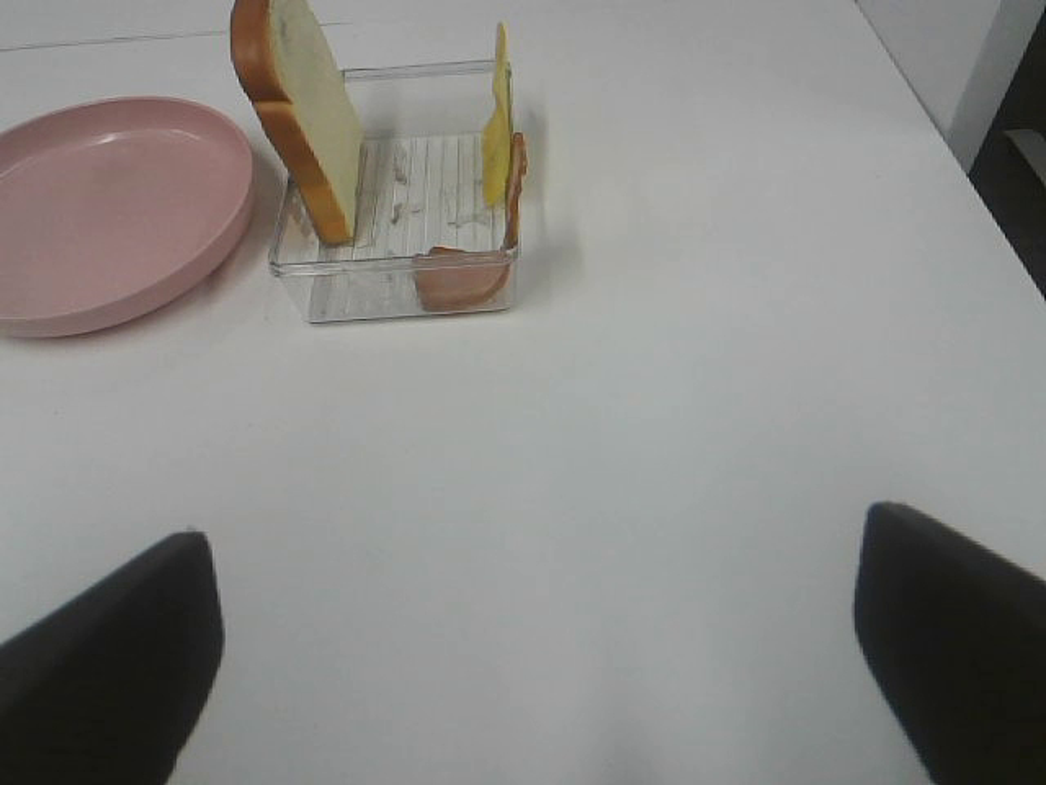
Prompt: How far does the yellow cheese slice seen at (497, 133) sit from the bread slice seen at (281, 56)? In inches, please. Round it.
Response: 5 in.

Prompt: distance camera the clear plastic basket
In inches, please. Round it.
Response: 20 in.

